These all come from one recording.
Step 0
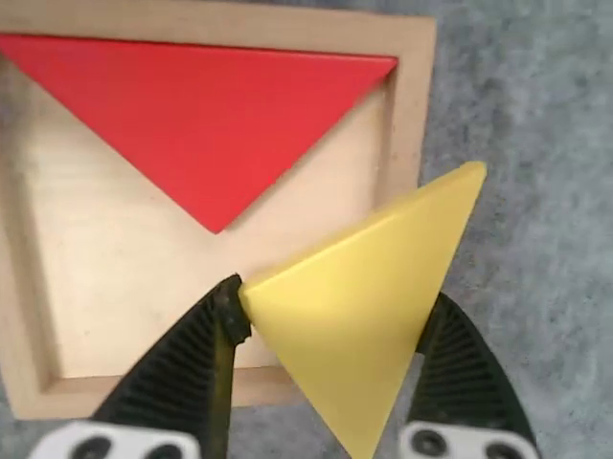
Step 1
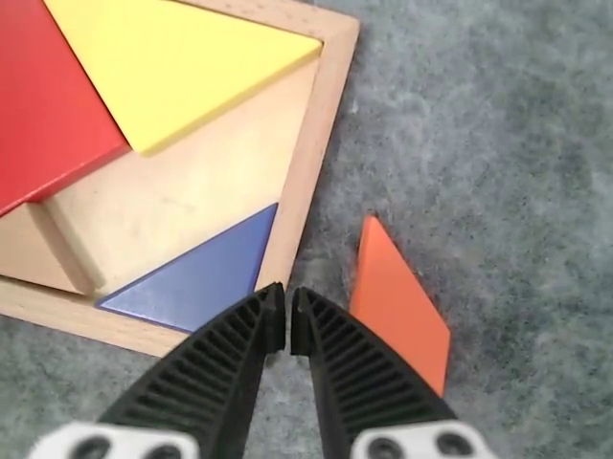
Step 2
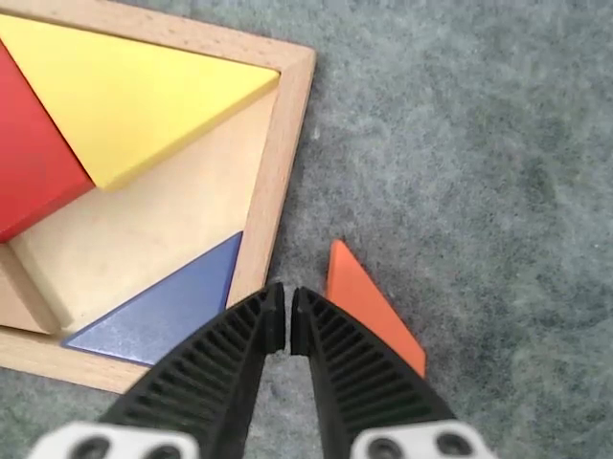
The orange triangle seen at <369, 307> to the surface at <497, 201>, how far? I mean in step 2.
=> 5.9 cm.
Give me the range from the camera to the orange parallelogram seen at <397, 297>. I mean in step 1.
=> 14.2 cm.
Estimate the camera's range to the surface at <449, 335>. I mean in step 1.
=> 14.5 cm.
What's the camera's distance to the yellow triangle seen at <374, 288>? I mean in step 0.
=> 10.6 cm.
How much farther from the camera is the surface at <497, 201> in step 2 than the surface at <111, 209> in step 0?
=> 2.2 cm.
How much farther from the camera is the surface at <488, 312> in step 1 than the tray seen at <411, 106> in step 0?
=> 2.6 cm.
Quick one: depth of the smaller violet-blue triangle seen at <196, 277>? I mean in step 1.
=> 14.3 cm.
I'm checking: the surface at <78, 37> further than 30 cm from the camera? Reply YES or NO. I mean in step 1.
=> NO.
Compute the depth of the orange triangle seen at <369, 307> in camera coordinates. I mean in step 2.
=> 14.1 cm.
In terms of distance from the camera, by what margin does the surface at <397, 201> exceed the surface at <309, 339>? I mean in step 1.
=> 4.0 cm.
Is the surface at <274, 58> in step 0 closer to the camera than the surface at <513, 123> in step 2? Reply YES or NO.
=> YES.
